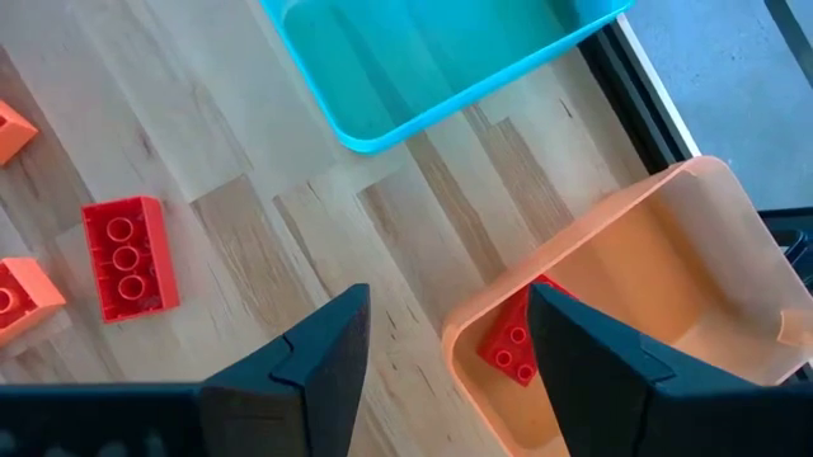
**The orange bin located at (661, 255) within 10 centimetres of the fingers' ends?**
No.

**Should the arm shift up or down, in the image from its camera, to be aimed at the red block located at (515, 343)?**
Down.

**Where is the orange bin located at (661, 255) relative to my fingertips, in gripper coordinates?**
16.0 centimetres right, 6.1 centimetres down and 16.5 centimetres forward.

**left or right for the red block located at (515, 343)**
Right.

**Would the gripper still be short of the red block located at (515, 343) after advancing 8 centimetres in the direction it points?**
Yes.

